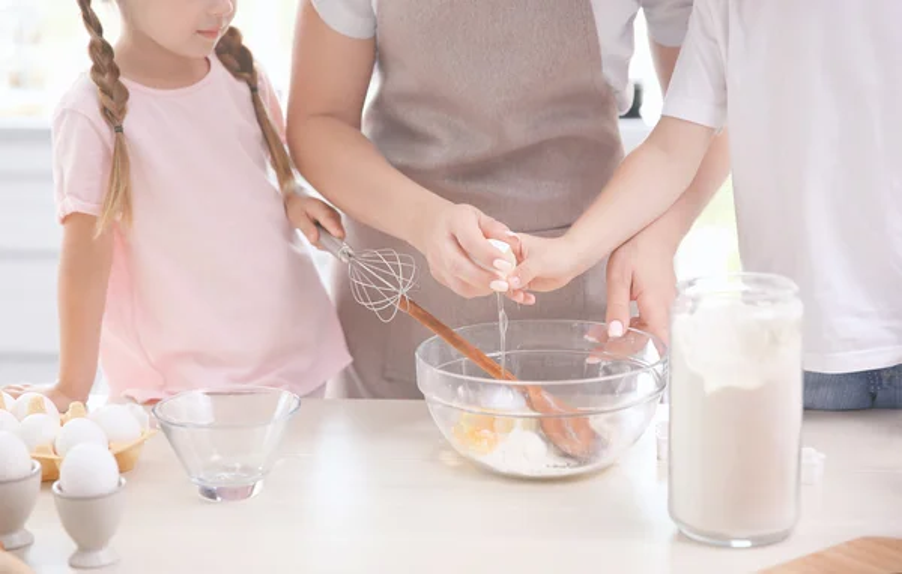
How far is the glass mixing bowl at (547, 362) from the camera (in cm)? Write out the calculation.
Edge pixels: (416, 380), (665, 380)
Real size ≈ 23.0 cm
Size in pixels = 665 - 416 = 249 px
Focal length ≈ 1150 px
Distance = focal length · real size / size in pixels = 1150 · 23.0 / 249 = 106.2 cm
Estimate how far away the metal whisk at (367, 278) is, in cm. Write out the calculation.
Edge pixels: (319, 241), (415, 274)
Real size ≈ 13.3 cm
Size in pixels = √((415 - 319)² + (274 - 241)²) = 102 px
Distance = focal length · real size / size in pixels = 1150 · 13.3 / 102 = 150.0 cm
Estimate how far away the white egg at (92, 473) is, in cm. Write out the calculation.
Edge pixels: (59, 472), (119, 472)
Real size ≈ 4.6 cm
Size in pixels = 119 - 59 = 60 px
Distance = focal length · real size / size in pixels = 1150 · 4.6 / 60 = 88.2 cm
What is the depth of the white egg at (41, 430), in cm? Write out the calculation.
Edge pixels: (17, 429), (59, 429)
Real size ≈ 3.9 cm
Size in pixels = 59 - 17 = 42 px
Distance = focal length · real size / size in pixels = 1150 · 3.9 / 42 = 106.8 cm
